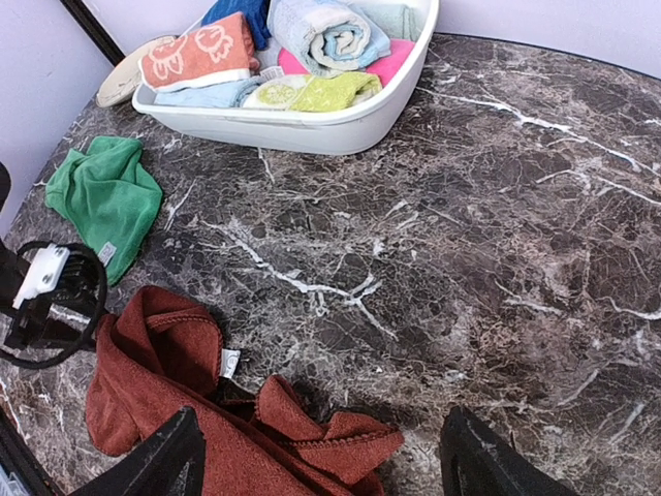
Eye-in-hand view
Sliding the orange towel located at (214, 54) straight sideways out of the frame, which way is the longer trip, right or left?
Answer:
right
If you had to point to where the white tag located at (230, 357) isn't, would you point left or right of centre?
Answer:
right
